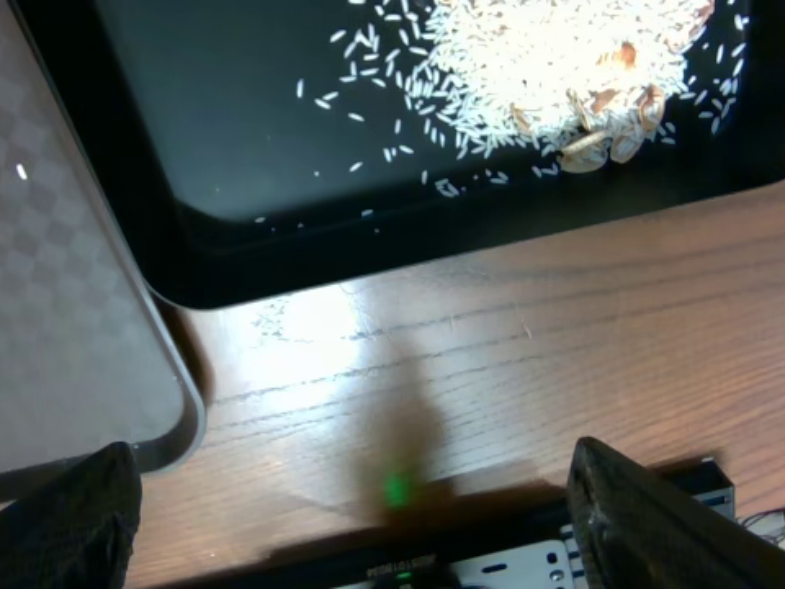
- Does the black tray at (x=187, y=113) appear on the right-hand side relative to the gripper? Answer yes or no.
- No.
- tcp to the black tray at (x=187, y=113) along the approach axis, how far
- 164 millimetres.
